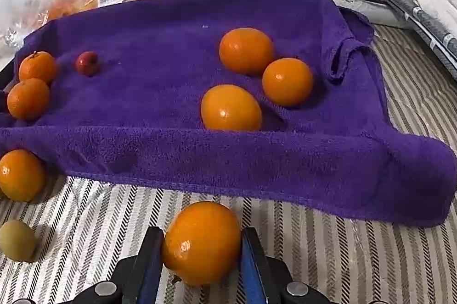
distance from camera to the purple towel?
5.5 in

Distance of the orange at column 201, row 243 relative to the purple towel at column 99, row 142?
3.0 in

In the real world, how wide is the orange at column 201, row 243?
1.2 in

